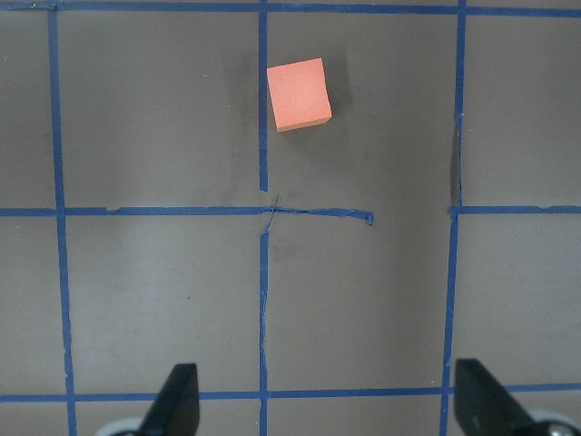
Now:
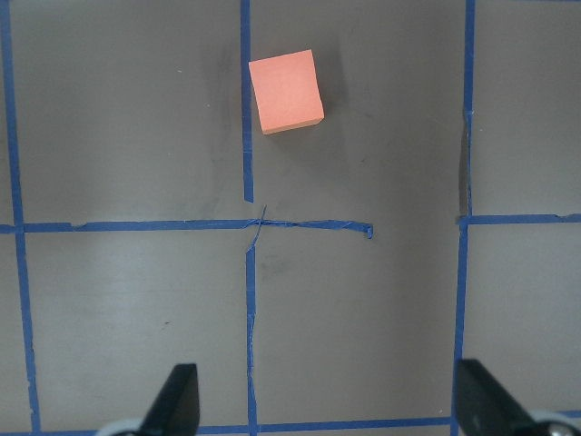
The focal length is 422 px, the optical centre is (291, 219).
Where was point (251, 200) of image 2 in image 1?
[265, 189]
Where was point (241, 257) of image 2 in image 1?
[255, 240]
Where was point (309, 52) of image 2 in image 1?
[319, 60]
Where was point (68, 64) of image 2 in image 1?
[107, 68]
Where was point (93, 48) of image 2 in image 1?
[130, 54]
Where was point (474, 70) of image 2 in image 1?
[464, 77]
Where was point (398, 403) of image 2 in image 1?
[394, 374]
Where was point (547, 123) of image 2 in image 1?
[529, 125]
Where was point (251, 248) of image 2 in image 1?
[265, 232]
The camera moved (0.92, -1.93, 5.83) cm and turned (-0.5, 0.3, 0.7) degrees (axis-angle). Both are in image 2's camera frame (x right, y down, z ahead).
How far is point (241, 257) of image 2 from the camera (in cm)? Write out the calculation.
Match in image 1: (255, 240)
Lens distortion: small
Corrected for the turn = (255, 240) rotated by (0.5, -0.3, -0.7) degrees = (253, 237)
Disparity in y = 237 - 257 = -20 px
Pixels from centre = 237 - 219 = 18 px
Depth = (focal length * move down - pixels from centre * move ahead) / disparity = (422 * (-1.93) - 18 * 5.83) / (-20) = (-814.46 - 104.94) / (-20) = -919.4 / (-20) = 46.0 cm
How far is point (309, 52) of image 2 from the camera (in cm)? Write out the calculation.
Match in image 1: (319, 60)
Lens distortion: small
Corrected for the turn = (319, 60) rotated by (0.5, -0.3, -0.7) degrees = (315, 56)
Disparity in x = 315 - 309 = 6 px, too small to triangulate
Depth by eye ≈ 38.8 cm
